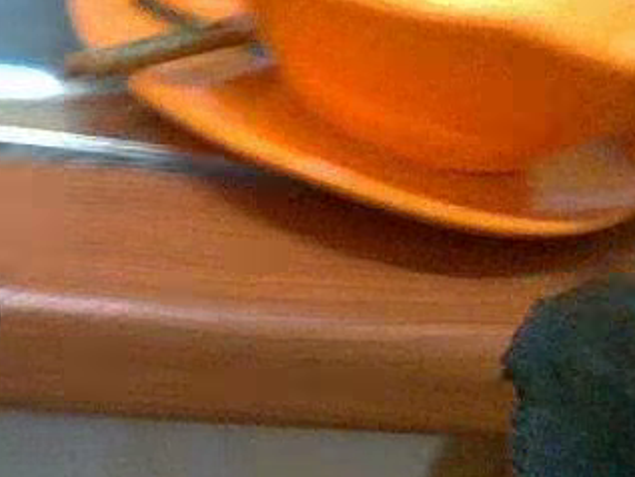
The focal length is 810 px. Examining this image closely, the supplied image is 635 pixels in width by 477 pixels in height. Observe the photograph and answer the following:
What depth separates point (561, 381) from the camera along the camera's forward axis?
93mm

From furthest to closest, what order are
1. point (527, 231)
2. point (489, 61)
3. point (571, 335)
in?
point (527, 231)
point (489, 61)
point (571, 335)

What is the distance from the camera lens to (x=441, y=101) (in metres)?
0.228

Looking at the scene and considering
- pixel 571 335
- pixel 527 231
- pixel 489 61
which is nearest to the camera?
pixel 571 335

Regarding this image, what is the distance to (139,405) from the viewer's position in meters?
0.205

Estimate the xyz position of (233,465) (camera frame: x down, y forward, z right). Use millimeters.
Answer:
(71, 252, -27)

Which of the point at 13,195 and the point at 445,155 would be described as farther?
the point at 445,155

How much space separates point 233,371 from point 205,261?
0.029 metres

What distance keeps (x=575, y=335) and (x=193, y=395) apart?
131mm

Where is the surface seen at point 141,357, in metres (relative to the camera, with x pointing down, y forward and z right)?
(0.030, 0.197, -0.044)

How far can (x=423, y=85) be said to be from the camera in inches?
8.82

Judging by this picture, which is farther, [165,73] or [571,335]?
[165,73]

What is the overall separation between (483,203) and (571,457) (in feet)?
0.522

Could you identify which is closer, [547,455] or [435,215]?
[547,455]

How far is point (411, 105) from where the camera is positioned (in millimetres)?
235

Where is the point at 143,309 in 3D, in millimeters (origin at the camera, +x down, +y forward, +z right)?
(17, 193, -43)

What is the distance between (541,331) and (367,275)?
0.407ft

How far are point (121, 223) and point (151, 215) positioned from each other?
10 mm

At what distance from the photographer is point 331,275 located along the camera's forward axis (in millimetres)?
218

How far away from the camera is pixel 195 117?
23.5 cm

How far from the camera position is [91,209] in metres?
0.217

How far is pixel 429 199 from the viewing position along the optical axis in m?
0.236

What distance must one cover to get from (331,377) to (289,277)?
2.8 cm
